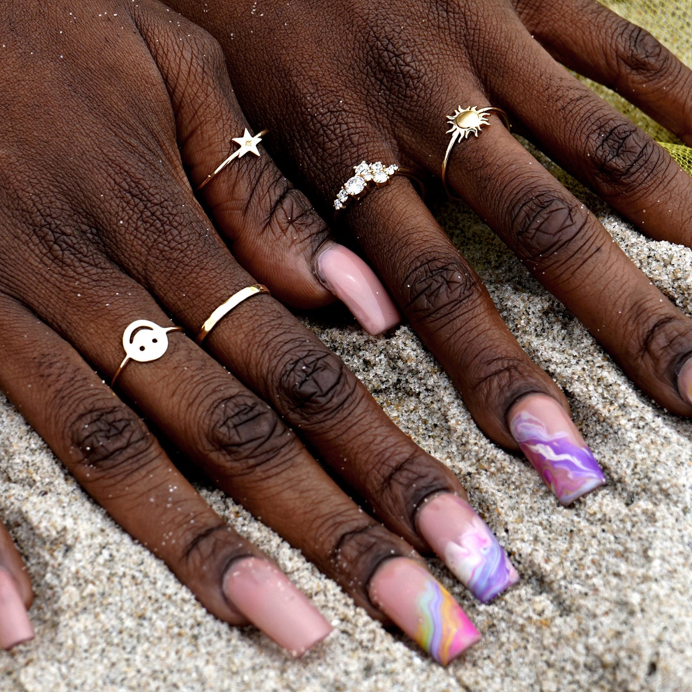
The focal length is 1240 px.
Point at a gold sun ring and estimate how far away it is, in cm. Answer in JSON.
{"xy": [464, 130], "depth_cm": 27.2}
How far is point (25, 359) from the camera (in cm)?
24.6
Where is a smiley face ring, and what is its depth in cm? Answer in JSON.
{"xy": [144, 343], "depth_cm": 24.9}
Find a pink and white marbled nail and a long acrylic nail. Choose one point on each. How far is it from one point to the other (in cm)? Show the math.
Pink and white marbled nail: pixel (466, 545), depth ~ 22.6 cm
Long acrylic nail: pixel (422, 609), depth ~ 21.8 cm
Gap across the image ~ 1.3 cm
Depth gap = 22.6 - 21.8 = 0.8 cm
Total distance = sqrt(gap across the image**2 + depth gap**2) = sqrt(1.3**2 + 0.8**2) = 1.5 cm
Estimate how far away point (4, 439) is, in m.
0.243
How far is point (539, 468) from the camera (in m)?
0.237
